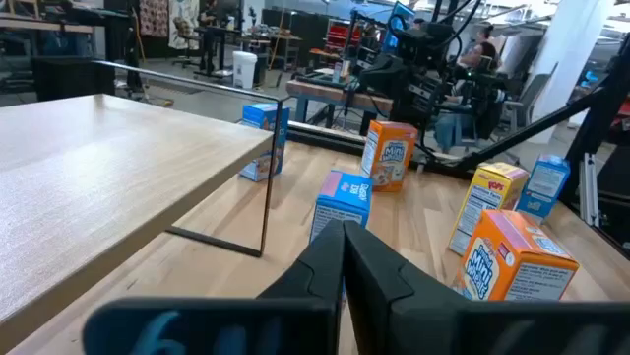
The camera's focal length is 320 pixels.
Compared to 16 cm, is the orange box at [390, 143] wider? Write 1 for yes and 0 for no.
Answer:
0
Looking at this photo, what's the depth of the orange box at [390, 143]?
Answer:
~55.3 cm
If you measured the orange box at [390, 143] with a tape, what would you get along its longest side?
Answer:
~12.7 cm
